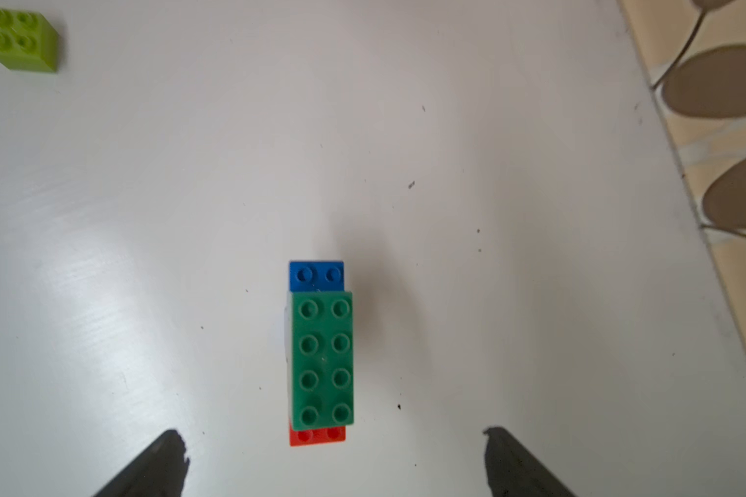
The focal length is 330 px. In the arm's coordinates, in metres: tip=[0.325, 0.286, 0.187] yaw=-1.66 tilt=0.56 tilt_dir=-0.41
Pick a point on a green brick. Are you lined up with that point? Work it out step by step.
Green brick: at (322, 359)
Going straight down, the gripper lands at: (303, 395)
Error right in the picture ≈ 0.009 m
Error up in the picture ≈ 0.014 m
Picture right, in the arm's axes = (cos(yaw), sin(yaw)) = (cos(-1.66), sin(-1.66)) = (-0.089, -0.996)
Picture up, in the arm's axes = (-sin(yaw), cos(yaw)) = (0.996, -0.089)
Move = error right * picture right + error up * picture up = 0.009 * (-0.089, -0.996) + 0.014 * (0.996, -0.089) = (0.013, -0.010) m
New position = tip + move = (0.325, 0.286) + (0.013, -0.010) = (0.338, 0.276) m
Length of the move = sqrt(0.013^2 + (-0.010)^2) = 0.016 m
Lined up (within 0.02 m)? 0.016 < 0.02, so yes
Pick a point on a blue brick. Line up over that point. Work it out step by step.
Blue brick: at (315, 274)
Going straight down, the gripper lands at: (303, 395)
Error right in the picture ≈ 0.007 m
Error up in the picture ≈ 0.051 m
Picture right, in the arm's axes = (cos(yaw), sin(yaw)) = (cos(-1.66), sin(-1.66)) = (-0.089, -0.996)
Picture up, in the arm's axes = (-sin(yaw), cos(yaw)) = (0.996, -0.089)
Move = error right * picture right + error up * picture up = 0.007 * (-0.089, -0.996) + 0.051 * (0.996, -0.089) = (0.050, -0.012) m
New position = tip + move = (0.325, 0.286) + (0.050, -0.012) = (0.375, 0.274) m
Length of the move = sqrt(0.050^2 + (-0.012)^2) = 0.051 m
Lined up already (within 0.02 m)? 0.051 >= 0.02, so no
